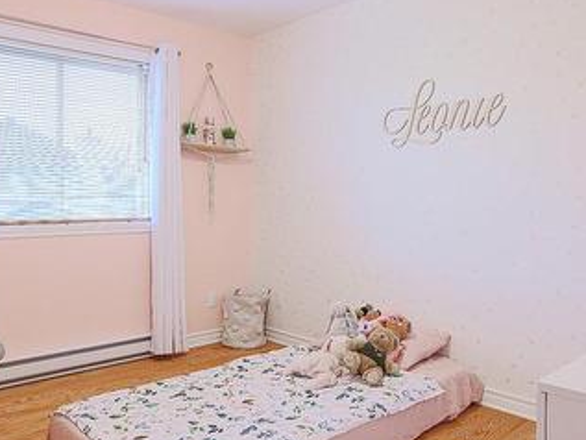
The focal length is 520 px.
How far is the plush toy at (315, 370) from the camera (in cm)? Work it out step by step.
Edge pixels: (286, 370), (344, 370)
True size ≈ 30.0 cm
Size in pixels = 344 − 286 = 58 px
Depth = focal length × true size ÷ size in pixels = 520 × 30.0 ÷ 58 = 269.0 cm
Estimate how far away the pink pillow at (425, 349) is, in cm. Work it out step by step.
Edge pixels: (399, 363), (450, 334)
True size ≈ 32.9 cm
Size in pixels = √((450 − 399)² + (363 − 334)²) = 59 px
Depth = focal length × true size ÷ size in pixels = 520 × 32.9 ÷ 59 = 290.0 cm
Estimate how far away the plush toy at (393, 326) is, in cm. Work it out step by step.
Edge pixels: (380, 315), (409, 337)
True size ≈ 20.5 cm
Size in pixels = √((409 − 380)² + (337 − 315)²) = 36 px
Depth = focal length × true size ÷ size in pixels = 520 × 20.5 ÷ 36 = 296.1 cm
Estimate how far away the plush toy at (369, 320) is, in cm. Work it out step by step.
Edge pixels: (365, 303), (365, 332)
True size ≈ 17.2 cm
Size in pixels = 332 − 303 = 29 px
Depth = focal length × true size ÷ size in pixels = 520 × 17.2 ÷ 29 = 308.4 cm
